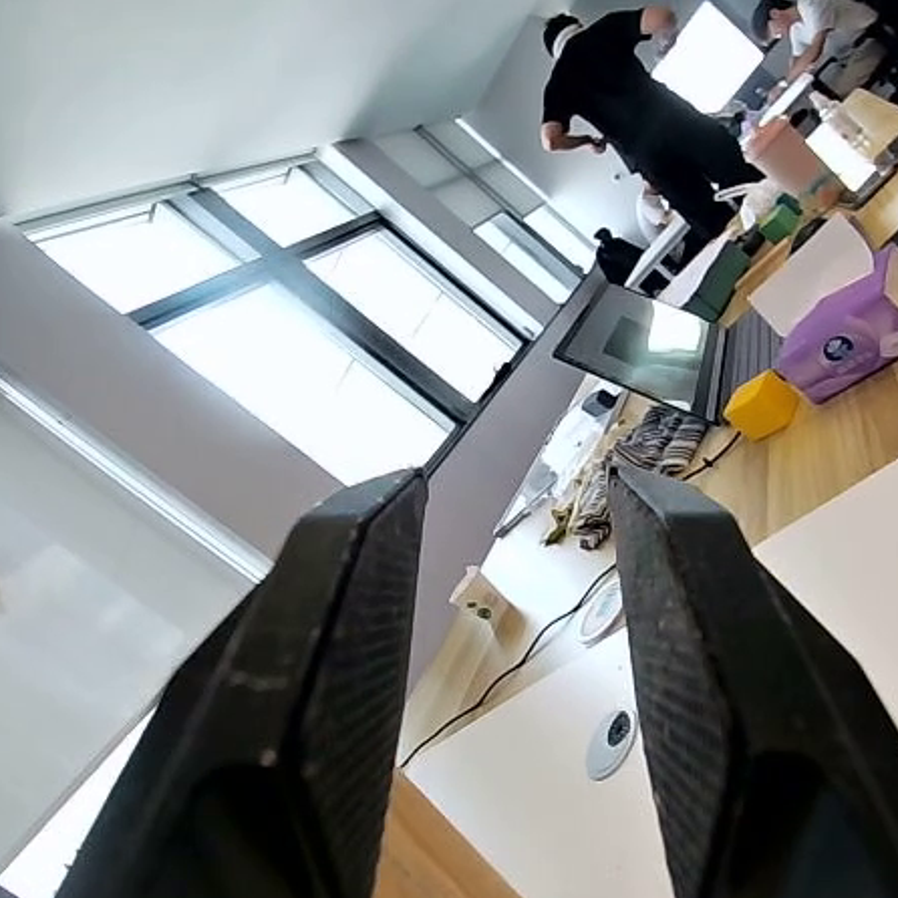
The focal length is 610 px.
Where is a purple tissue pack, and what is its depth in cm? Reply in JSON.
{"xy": [870, 323], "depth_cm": 53.2}
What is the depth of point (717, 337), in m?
1.040
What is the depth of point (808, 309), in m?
0.605
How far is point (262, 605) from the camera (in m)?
0.063
